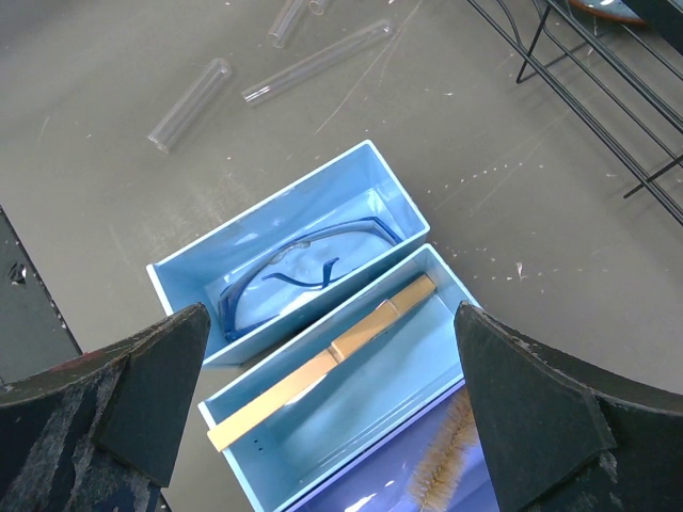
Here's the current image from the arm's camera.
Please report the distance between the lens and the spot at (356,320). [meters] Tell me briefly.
Somewhere near 0.285 m.

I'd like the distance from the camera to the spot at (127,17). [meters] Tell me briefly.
Somewhere near 0.419 m.

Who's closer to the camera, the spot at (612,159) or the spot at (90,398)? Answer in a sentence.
The spot at (90,398) is nearer the lens.

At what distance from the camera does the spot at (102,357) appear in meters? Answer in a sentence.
I'd say 0.095 m.

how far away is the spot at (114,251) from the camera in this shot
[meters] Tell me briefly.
Approximately 0.357 m.

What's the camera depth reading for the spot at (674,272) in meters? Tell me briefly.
Roughly 0.301 m from the viewpoint.

